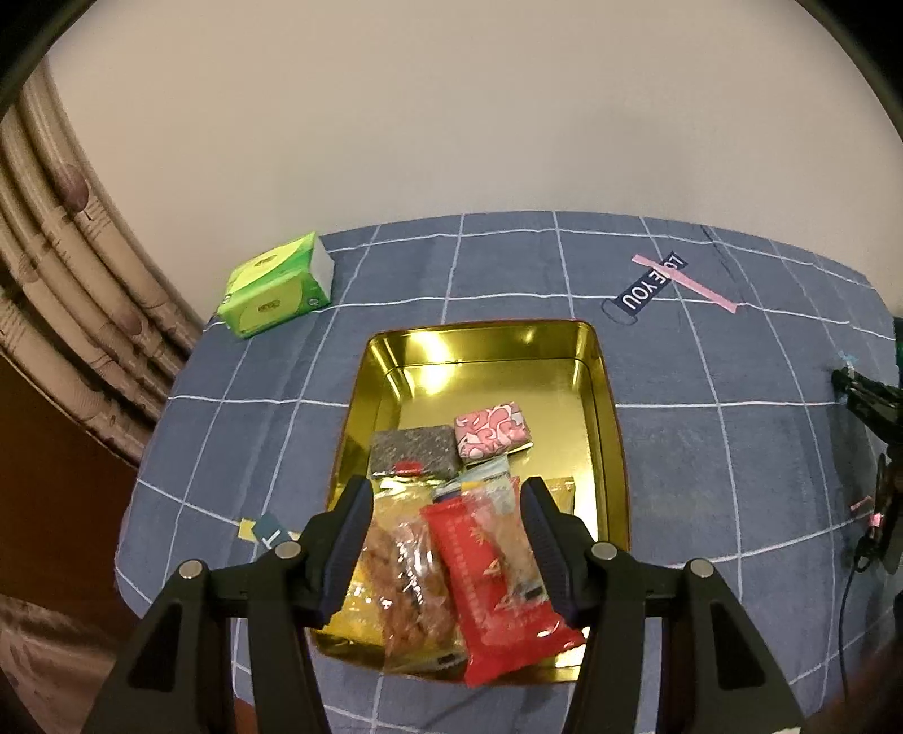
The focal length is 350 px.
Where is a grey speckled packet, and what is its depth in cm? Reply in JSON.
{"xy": [411, 448], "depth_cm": 23.5}
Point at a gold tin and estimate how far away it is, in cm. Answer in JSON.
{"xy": [607, 407], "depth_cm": 21.1}
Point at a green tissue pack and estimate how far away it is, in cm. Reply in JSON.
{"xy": [277, 285], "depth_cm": 34.3}
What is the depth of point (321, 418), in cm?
29.6
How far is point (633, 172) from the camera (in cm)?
33.7
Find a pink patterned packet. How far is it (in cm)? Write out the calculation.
Position in the image: (492, 428)
Endpoints: (456, 443), (525, 422)
Apparent span = √((525 − 456)² + (443 − 422)²) = 72 px
Real span ≈ 5.0 cm
Depth = focal length × real span / apparent span = 350 × 5.0 / 72 = 24.3 cm
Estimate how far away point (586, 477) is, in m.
0.225
